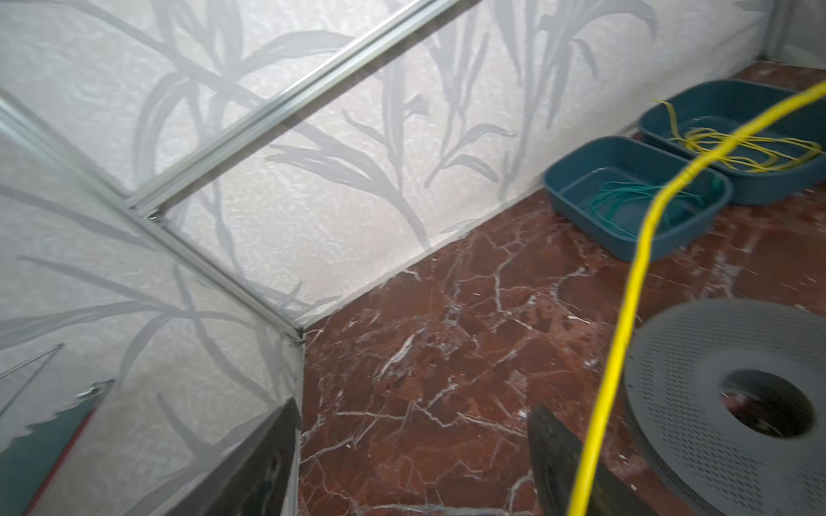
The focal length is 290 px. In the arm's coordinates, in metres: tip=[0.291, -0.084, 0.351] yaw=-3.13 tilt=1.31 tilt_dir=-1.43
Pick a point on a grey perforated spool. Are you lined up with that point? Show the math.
Grey perforated spool: pixel (735, 470)
Spot straight below the gripper: below the picture
Error right in the picture ≈ 0.165 m
Error up in the picture ≈ 0.025 m
Picture right, in the arm's axes = (cos(yaw), sin(yaw)) = (cos(-3.13), sin(-3.13)) = (-1.000, -0.012)
Picture up, in the arm's axes = (-sin(yaw), cos(yaw)) = (0.012, -1.000)
Move = error right × picture right + error up × picture up = 0.165 × (-1.000, -0.012) + 0.025 × (0.012, -1.000) = (-0.165, -0.027) m
New position = tip + move = (0.291, -0.084) + (-0.165, -0.027) = (0.126, -0.111) m
Distance to move = √((-0.165)² + (-0.027)²) = 0.167 m
Lined up (within 0.02 m)? 0.167 ≥ 0.02, so no
